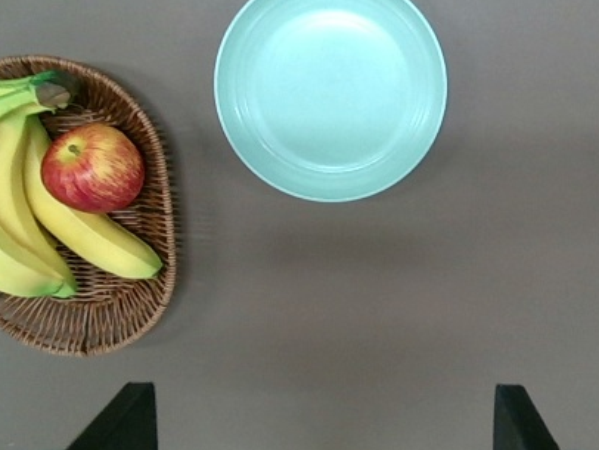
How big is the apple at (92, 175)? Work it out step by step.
Real size ≈ 7.3 cm
Edge pixels: (92, 123), (92, 211)
Apparent size = 211 − 123 = 88 px
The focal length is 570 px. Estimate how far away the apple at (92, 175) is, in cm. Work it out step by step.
Distance from the camera = focal length × real size ÷ apparent size = 570 × 7.3 ÷ 88 = 47.3 cm
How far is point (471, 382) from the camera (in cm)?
58.6
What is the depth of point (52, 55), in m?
0.503
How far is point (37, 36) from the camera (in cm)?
50.0
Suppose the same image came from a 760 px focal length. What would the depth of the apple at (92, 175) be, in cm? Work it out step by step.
Distance from the camera = focal length × real size ÷ apparent size = 760 × 7.3 ÷ 88 = 63.0 cm
